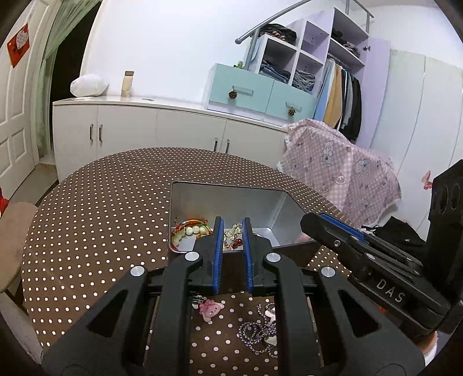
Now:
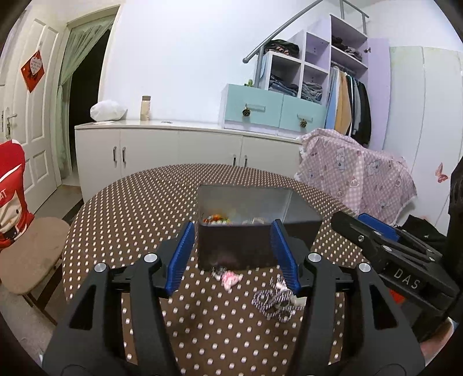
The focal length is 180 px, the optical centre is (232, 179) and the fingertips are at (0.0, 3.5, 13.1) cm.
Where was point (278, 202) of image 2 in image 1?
[267, 206]
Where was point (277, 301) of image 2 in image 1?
[268, 334]
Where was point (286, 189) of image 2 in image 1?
[278, 192]
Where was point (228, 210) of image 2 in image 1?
[207, 212]
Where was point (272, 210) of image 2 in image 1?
[259, 214]
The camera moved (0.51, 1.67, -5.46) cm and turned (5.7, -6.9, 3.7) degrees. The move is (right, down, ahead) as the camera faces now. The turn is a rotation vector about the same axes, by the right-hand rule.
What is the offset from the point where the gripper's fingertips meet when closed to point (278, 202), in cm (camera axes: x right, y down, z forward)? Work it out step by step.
Match in image 1: (267, 206)
Lens distortion: small
Without the rotation = (267, 206) rotated by (-5.7, 6.9, -3.7) degrees = (293, 223)
Disparity in y = 223 - 202 = 21 px
Pixels from centre = 223 - 179 = 44 px
Depth = (focal length * move down - pixels from centre * move ahead) / disparity = (180 * 1.67 - 44 * (-5.46)) / 21 = (300.6 - (-240.24)) / 21 = 540.84 / 21 = 25.8 cm
Right of the camera ~ 6.8 cm
Down from the camera ~ 3.5 cm
From the fingertips = (right, down, depth) - fingertips = (6.8, 3.5, 25.8) - (0.0, 3.5, 13.1) = (6.8, 0.0, 12.7) cm
Between the fingers? no
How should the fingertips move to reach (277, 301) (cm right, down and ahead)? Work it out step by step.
Match in image 1: (268, 334)
Lens distortion: too large to triangulate
Depth by eye ~ 14.3 cm
Right of the camera ~ 4.5 cm
Down from the camera ~ 12.1 cm
From the fingertips = (right, down, depth) - fingertips = (4.5, 12.1, 14.3) - (0.0, 3.5, 13.1) = (4.5, 8.6, 1.2) cm
Between the fingers? no
